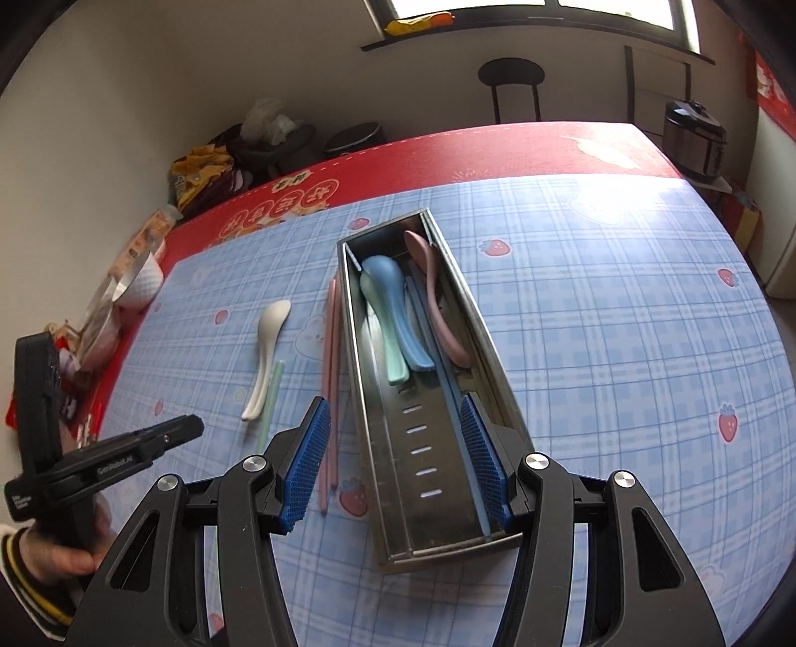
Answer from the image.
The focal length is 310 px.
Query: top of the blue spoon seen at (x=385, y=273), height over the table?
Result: 26 millimeters
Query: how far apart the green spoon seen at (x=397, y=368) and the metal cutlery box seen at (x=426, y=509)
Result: 104 millimeters
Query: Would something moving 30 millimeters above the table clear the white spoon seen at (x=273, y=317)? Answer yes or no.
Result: yes
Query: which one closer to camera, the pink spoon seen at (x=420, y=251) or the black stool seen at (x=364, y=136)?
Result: the pink spoon
